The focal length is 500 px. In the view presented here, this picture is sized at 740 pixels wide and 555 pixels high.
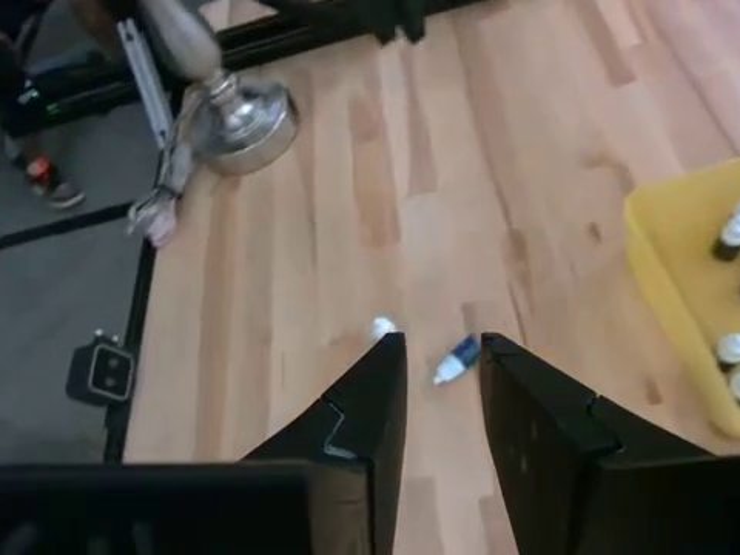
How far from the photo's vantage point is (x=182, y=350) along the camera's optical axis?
0.497 m

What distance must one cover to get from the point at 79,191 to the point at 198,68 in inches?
70.11

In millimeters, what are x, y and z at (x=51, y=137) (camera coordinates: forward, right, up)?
(2283, -1397, 615)

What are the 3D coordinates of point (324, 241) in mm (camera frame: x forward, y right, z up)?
(512, -45, 37)

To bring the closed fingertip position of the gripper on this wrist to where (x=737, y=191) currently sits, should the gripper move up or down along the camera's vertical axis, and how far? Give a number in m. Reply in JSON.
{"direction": "up", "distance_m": 0.086}

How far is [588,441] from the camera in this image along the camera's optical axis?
0.063 m

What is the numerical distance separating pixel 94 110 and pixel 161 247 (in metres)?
0.317

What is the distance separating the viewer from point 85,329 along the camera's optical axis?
1.669 metres

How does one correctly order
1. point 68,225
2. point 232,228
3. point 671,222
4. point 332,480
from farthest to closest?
point 68,225 > point 232,228 > point 671,222 > point 332,480

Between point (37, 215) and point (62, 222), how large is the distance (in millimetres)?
157

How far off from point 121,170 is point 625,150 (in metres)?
2.015

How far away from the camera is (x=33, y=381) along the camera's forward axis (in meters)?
1.624

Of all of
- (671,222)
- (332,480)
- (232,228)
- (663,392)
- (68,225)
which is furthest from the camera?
(68,225)

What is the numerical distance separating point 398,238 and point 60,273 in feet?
5.753

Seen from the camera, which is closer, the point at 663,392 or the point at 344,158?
the point at 663,392

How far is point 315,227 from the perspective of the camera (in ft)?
1.715

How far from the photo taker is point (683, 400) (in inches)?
13.66

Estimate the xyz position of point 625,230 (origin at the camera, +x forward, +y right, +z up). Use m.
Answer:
(0.422, 0.223, 0.041)

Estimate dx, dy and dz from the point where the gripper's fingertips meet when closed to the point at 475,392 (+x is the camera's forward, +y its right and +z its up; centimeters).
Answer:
(28.7, 6.7, -7.4)

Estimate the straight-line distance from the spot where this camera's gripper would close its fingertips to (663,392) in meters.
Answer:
0.323

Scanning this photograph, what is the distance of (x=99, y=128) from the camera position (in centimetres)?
221.4

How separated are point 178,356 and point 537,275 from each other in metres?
0.345

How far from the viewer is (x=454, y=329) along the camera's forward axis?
42.6cm

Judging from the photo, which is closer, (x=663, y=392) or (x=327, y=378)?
(x=663, y=392)

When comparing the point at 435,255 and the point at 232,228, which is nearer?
the point at 435,255

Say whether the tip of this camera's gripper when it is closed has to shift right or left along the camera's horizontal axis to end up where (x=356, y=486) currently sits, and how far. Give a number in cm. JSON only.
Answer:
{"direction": "left", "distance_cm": 1.9}

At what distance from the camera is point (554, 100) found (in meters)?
0.513
